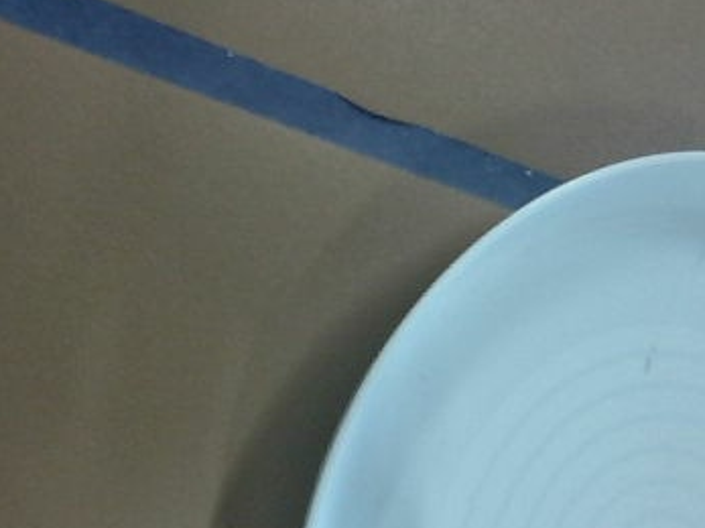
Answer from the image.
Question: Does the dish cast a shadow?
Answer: Yes, on its left side.

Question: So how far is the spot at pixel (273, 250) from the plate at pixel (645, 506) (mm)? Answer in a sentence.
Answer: I get 99 millimetres.

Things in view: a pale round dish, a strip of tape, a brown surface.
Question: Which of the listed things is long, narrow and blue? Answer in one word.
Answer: Tape

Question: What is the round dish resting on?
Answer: The round dish is resting on a brown surface.

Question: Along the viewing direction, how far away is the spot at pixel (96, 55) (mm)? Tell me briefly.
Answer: About 161 millimetres from the camera.

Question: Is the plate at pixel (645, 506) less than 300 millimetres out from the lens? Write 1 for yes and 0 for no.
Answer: 1

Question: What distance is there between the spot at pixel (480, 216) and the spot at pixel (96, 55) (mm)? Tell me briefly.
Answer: Somewhere around 80 millimetres.

